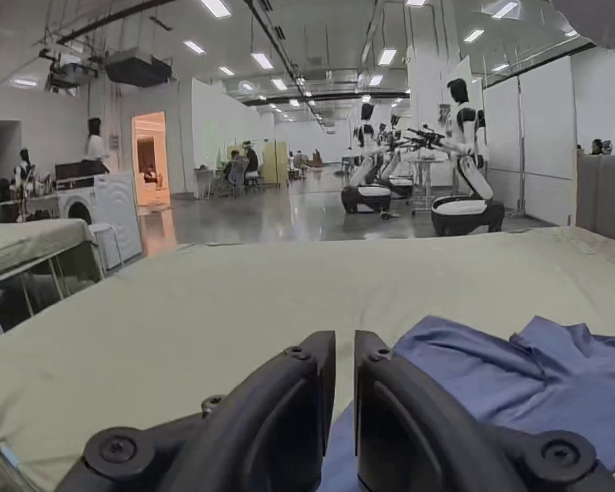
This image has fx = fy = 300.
Input: For this image, determine the depth of point 184,292. Use meters.
Output: ~0.83 m
Input: I want to know how far point 298,35 is from the camera. Use meters.
Output: ~7.62 m
Input: How distant is point 184,292 from point 550,76 in meters?
Output: ~3.57 m
Input: how far away is point 201,129 from the camera in this shot
Use meters.
Output: ~7.26 m
Input: Point 124,2 vs point 502,340: how much deeper into the scene is the first in meters?
Output: ~4.12 m
Input: For this image, determine the depth of point 500,359. Use meters.
Output: ~0.40 m
